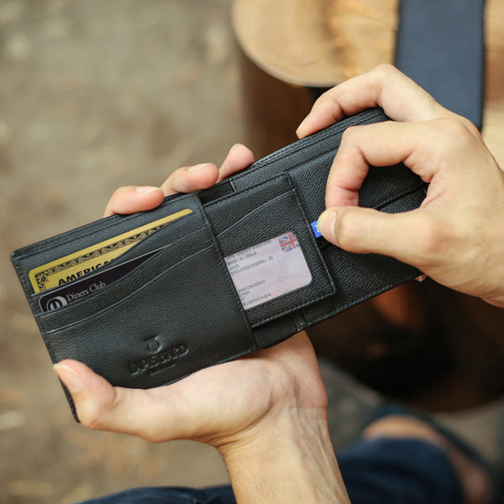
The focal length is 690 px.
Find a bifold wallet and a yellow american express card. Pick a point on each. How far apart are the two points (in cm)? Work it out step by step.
Bifold wallet: pixel (210, 270), depth ≈ 33.6 cm
Yellow american express card: pixel (93, 255), depth ≈ 33.4 cm
Offset in the image plane ≈ 5.7 cm
Depth offset = 33.6 - 33.4 = 0.2 cm
Distance = √(offset in the image plane² + depth offset²) = √(5.7² + 0.2²) = 5.7 cm
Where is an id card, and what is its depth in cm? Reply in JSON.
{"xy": [269, 270], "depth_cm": 34.2}
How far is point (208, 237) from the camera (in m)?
0.34
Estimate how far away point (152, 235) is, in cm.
33.3
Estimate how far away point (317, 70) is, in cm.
44.2
